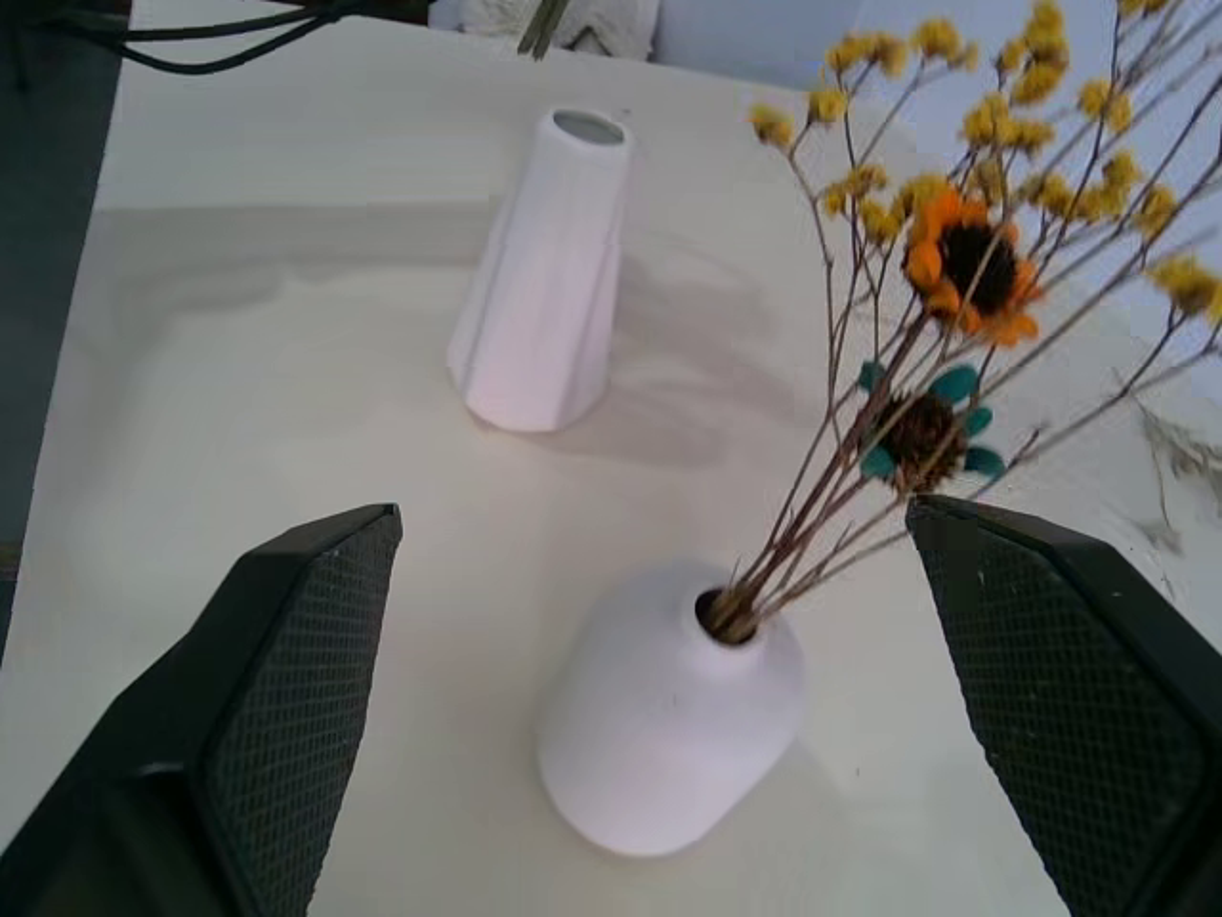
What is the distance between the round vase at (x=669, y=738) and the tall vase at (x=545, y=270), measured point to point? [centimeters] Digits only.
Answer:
19.9
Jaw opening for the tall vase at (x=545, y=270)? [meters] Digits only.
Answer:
0.063
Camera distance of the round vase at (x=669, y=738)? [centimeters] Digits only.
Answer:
20.8
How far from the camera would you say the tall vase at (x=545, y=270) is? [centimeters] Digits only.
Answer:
32.4
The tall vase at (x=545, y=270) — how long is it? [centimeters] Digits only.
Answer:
14.6
